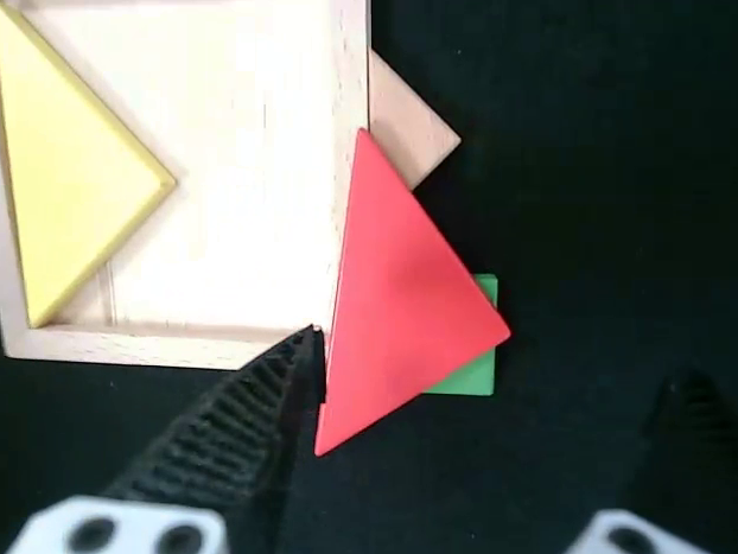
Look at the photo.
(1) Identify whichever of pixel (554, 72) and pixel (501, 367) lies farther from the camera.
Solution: pixel (501, 367)
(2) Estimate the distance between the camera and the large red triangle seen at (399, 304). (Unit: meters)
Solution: 0.154 m
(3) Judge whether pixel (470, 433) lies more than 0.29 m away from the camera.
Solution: no
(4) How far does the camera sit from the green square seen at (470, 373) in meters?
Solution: 0.160 m
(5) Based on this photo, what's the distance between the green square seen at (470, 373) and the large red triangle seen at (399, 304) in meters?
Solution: 0.030 m
